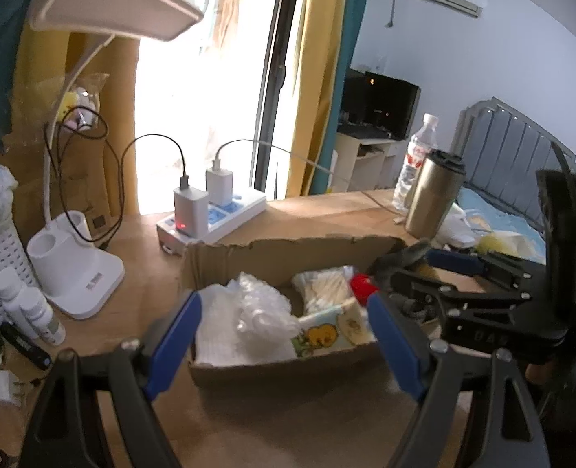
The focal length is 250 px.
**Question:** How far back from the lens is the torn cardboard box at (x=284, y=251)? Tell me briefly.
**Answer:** Around 26.3 cm.

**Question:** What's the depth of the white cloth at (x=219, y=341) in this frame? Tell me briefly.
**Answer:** Its depth is about 17.4 cm.

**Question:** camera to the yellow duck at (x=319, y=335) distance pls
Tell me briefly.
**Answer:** It's 19.7 cm away.

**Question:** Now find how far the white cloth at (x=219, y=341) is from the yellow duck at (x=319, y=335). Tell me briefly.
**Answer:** It comes to 8.2 cm.

